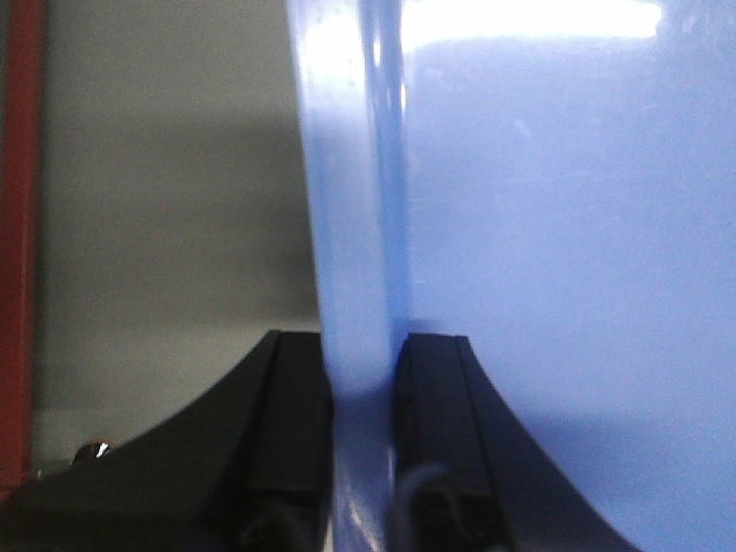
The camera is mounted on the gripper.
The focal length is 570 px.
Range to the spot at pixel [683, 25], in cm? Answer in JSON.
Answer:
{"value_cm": 14}
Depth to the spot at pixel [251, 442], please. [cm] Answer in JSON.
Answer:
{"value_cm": 8}
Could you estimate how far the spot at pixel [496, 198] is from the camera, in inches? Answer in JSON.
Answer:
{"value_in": 5}
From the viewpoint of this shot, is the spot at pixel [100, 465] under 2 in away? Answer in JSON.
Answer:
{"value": false}
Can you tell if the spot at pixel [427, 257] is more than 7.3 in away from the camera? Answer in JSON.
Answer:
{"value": false}
